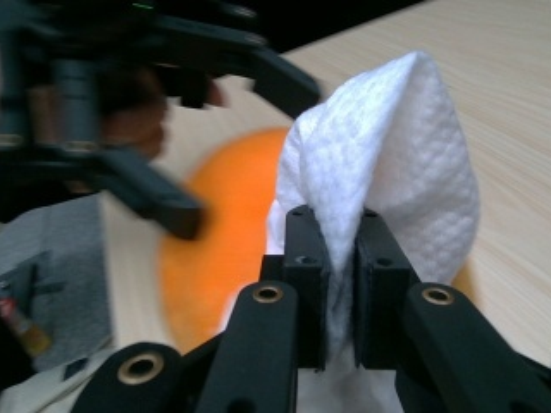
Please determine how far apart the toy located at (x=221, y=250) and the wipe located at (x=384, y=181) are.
5.7cm
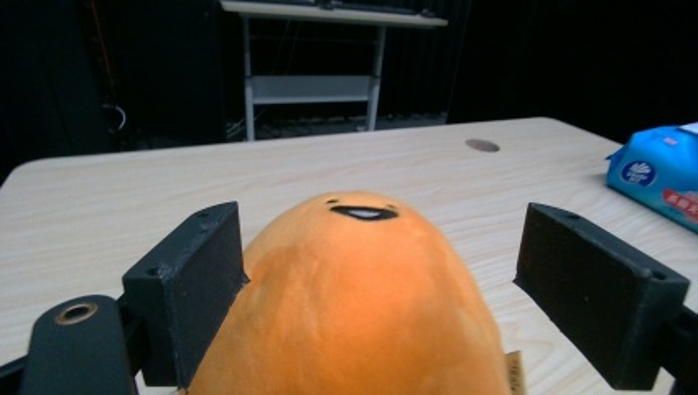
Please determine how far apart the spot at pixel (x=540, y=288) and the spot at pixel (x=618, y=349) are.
2.4cm
